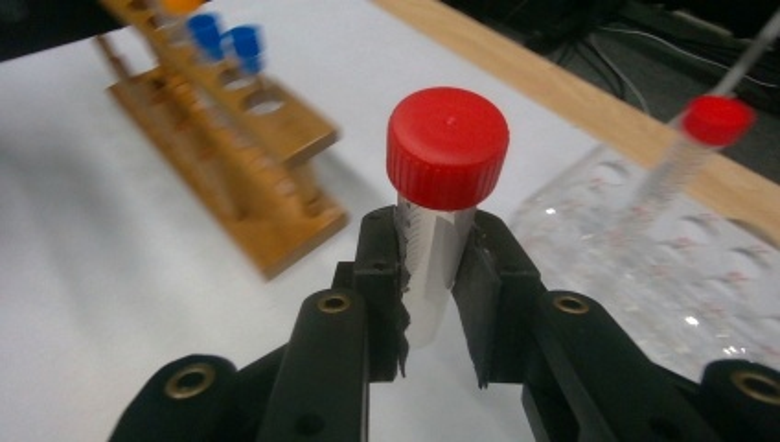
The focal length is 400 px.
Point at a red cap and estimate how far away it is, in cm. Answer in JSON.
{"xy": [447, 131], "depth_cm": 6.1}
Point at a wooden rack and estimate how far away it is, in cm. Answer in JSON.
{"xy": [240, 150], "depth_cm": 29.7}
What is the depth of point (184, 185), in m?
0.30
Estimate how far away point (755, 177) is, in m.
0.34
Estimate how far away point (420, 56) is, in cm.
40.5
